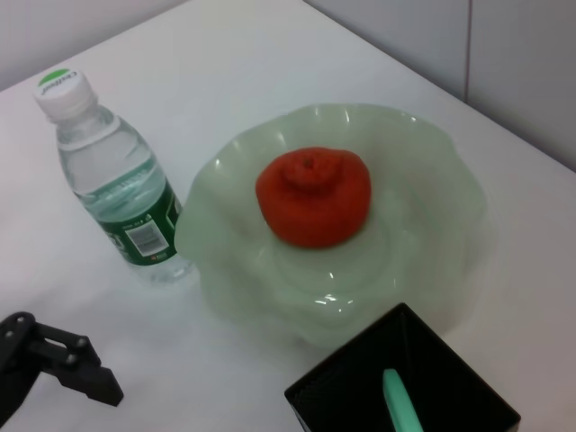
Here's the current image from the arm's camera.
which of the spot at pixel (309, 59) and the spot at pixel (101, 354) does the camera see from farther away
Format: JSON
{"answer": "spot at pixel (309, 59)"}
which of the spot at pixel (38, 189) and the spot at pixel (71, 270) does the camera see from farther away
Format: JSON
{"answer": "spot at pixel (38, 189)"}
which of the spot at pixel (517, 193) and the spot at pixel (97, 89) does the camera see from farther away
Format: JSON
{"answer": "spot at pixel (97, 89)"}
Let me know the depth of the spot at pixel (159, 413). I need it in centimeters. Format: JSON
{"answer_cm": 37.1}
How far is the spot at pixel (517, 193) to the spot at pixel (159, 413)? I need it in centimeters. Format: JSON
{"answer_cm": 31.1}
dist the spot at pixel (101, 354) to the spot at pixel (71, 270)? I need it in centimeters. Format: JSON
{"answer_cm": 9.6}
